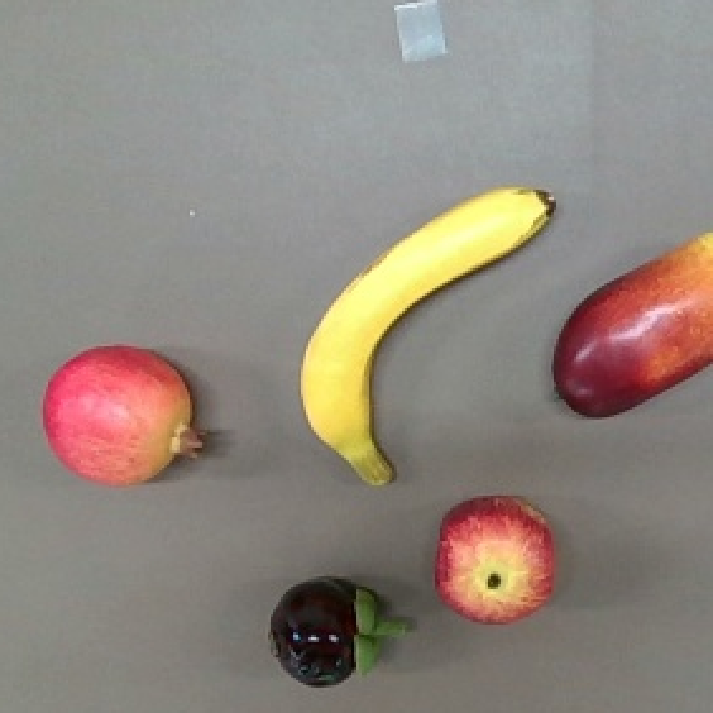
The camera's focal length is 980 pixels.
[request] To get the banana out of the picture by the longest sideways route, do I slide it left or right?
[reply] left
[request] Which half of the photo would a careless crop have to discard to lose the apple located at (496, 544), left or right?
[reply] right
